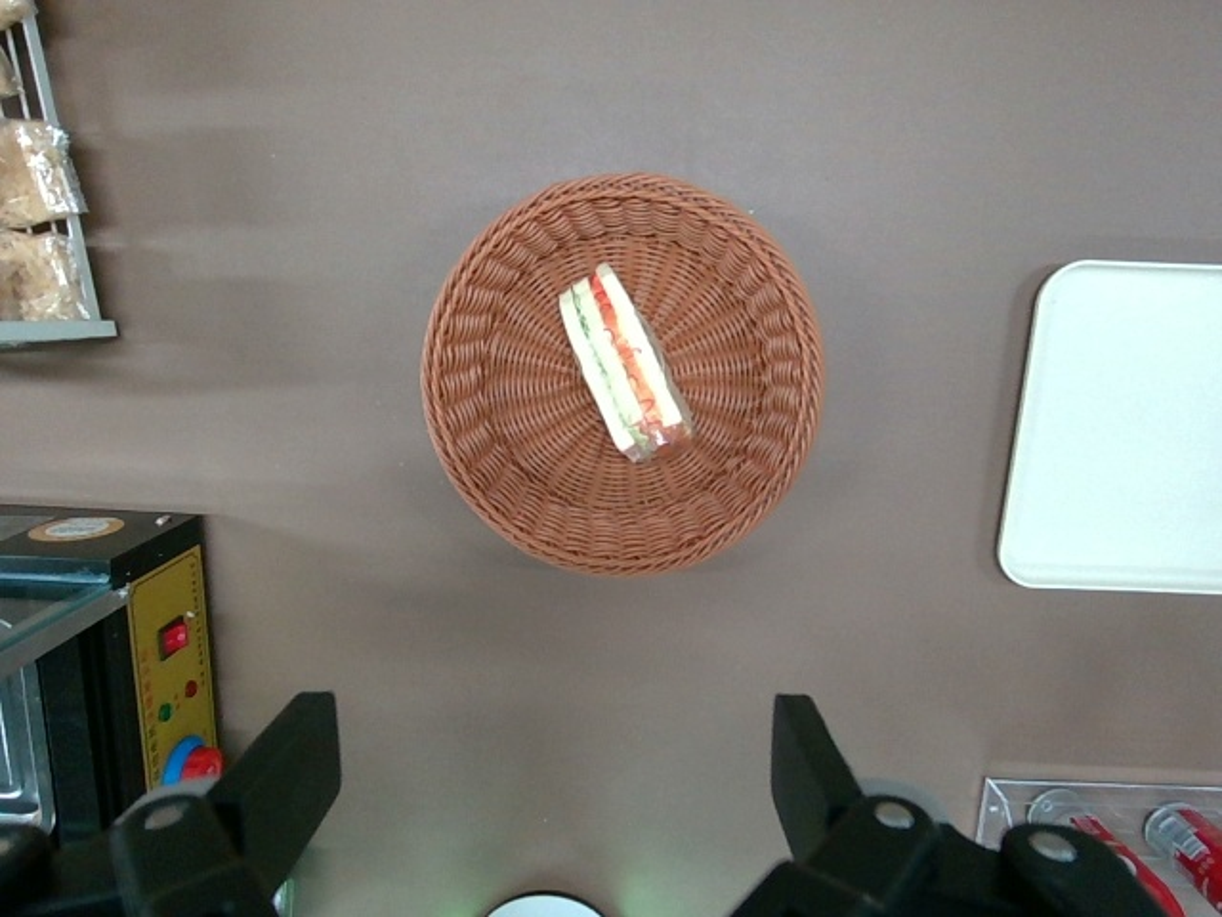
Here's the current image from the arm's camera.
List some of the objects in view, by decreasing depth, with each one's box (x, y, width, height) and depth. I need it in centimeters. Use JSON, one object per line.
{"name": "white rectangular tray", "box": [999, 262, 223, 332], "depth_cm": 60.4}
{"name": "brown wicker basket", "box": [422, 174, 401, 401], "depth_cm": 59.4}
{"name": "packaged bread", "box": [0, 229, 90, 92], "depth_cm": 55.2}
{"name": "black yellow toaster oven", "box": [0, 504, 221, 338], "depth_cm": 52.6}
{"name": "packaged bread", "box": [559, 264, 134, 198], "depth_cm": 49.5}

